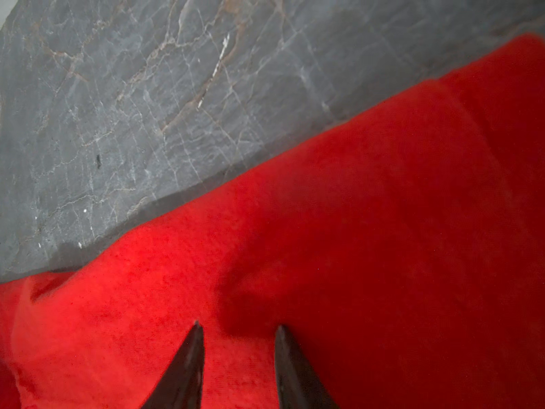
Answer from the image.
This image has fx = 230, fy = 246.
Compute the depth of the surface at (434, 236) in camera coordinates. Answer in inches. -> Close to 3.0in.
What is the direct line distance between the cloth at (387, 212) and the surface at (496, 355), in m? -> I get 0.044m.
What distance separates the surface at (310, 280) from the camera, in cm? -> The camera is 8.9cm from the surface at (310, 280).
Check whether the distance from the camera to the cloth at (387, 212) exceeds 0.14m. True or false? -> False.
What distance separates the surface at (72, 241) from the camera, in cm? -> The surface at (72, 241) sits about 16.0cm away.
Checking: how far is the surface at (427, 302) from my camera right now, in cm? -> 7.7cm from the camera.
